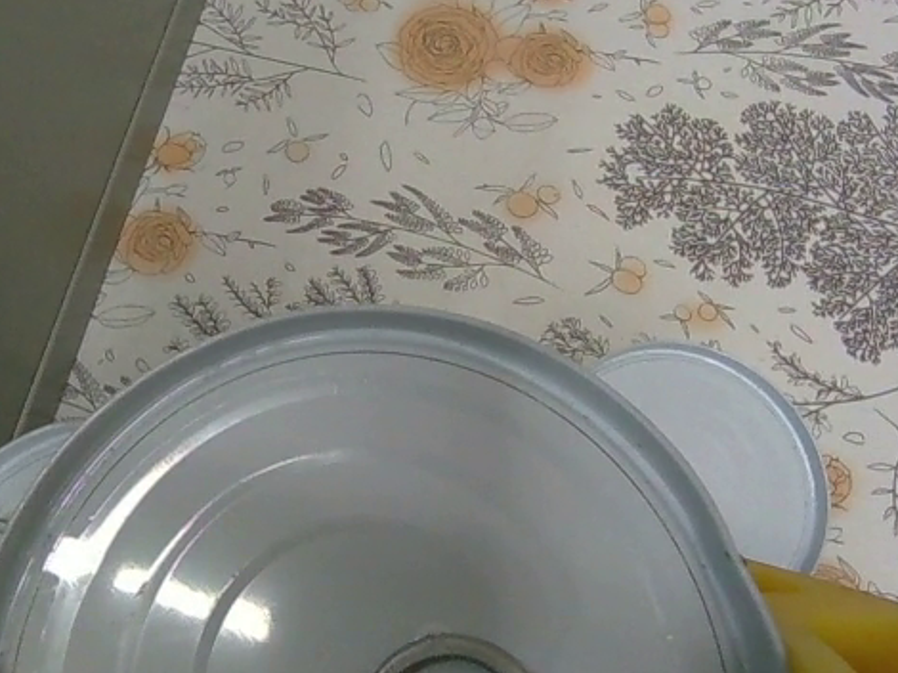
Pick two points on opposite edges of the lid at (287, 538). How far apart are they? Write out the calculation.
Actual span: about 7.1 cm
Edge pixels: (6, 538), (726, 538)
Span in pixels = 726 - 6 = 720 px
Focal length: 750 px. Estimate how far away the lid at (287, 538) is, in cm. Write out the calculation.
Distance = focal length * actual span / span in pixels = 750 * 7.1 / 720 = 7.4 cm
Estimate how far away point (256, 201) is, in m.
0.289
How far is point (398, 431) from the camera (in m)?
0.077
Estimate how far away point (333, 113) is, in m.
0.300
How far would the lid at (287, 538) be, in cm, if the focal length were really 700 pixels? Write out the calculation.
Distance = focal length * actual span / span in pixels = 700 * 7.1 / 720 = 6.9 cm
